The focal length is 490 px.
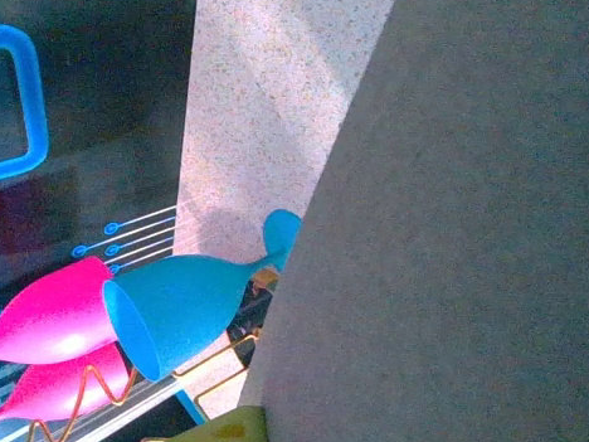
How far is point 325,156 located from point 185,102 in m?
0.191

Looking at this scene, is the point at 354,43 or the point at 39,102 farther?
the point at 39,102

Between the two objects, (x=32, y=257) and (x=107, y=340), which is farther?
(x=32, y=257)

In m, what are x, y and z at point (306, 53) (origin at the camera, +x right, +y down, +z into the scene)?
(0.008, -0.121, 0.364)

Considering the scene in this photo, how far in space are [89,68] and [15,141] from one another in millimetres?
87

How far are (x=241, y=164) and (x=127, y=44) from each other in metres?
0.142

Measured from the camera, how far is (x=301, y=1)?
351mm

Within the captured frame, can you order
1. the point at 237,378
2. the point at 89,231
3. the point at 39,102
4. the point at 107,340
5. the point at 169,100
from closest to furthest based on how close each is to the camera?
the point at 39,102
the point at 107,340
the point at 169,100
the point at 89,231
the point at 237,378

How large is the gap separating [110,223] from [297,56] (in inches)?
11.67

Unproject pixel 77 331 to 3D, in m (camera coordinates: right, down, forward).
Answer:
(-0.184, 0.094, 0.403)

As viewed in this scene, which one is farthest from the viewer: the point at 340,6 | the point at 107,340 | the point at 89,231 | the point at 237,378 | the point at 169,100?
the point at 237,378

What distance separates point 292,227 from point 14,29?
0.262 meters

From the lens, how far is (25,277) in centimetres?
50.6

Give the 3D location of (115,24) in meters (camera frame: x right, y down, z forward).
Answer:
(-0.145, -0.159, 0.398)

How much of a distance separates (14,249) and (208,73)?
0.258 meters

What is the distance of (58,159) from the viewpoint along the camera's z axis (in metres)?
0.442

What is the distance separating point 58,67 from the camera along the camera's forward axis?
38.8 cm

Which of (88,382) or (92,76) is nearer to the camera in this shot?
(92,76)

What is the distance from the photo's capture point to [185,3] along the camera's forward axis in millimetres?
430

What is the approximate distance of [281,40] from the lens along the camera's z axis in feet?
1.239

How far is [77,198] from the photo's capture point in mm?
485

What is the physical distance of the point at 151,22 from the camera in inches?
16.52

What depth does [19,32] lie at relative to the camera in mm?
352
